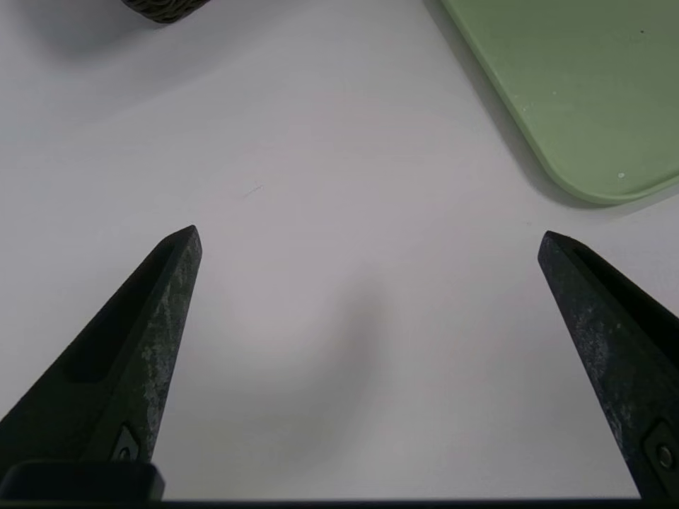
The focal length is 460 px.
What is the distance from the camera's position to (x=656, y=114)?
23.7 cm

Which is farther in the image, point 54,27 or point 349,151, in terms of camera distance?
point 54,27

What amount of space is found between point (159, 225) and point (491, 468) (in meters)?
0.217

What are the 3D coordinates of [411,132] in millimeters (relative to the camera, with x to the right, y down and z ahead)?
(41, -69, 258)

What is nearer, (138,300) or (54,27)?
(138,300)

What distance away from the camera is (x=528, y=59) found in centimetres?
25.6

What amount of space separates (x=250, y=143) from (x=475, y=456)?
0.207 meters

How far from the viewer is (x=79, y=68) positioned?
310 mm

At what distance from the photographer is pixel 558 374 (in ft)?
0.698

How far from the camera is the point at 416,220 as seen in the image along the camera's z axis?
24.3 cm

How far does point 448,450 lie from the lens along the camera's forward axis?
211 millimetres

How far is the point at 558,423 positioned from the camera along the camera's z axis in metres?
0.207

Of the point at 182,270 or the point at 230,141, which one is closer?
the point at 182,270

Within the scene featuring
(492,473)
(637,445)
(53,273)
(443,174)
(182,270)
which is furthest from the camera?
(53,273)

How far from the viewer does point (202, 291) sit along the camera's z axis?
251 millimetres

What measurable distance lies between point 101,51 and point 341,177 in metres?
0.199

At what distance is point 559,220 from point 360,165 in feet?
0.355

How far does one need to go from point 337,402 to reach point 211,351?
2.83 inches

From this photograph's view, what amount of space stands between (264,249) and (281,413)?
0.087 m

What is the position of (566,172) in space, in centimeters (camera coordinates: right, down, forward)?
(11.7, -4.2, 23.6)

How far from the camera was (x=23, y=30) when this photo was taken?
0.328 m

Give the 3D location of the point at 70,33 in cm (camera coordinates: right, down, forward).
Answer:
(-19.2, -15.7, 32.0)

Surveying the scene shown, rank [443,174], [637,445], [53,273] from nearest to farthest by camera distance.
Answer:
[637,445]
[443,174]
[53,273]
